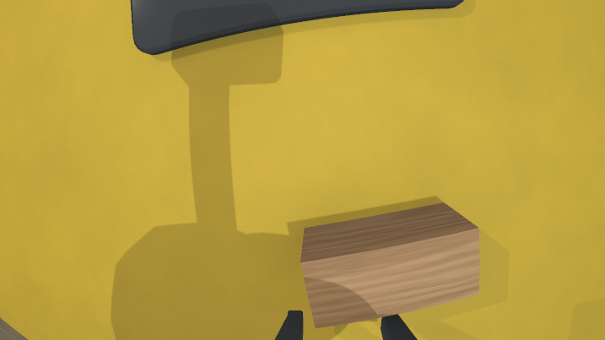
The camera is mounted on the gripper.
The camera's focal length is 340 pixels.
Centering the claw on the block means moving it 0.016 metres right and 0.036 metres up.
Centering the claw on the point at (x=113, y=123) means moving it 0.114 metres left and 0.089 metres up.
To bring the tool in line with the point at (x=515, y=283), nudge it right.
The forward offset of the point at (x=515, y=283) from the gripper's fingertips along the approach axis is 0.025 metres.
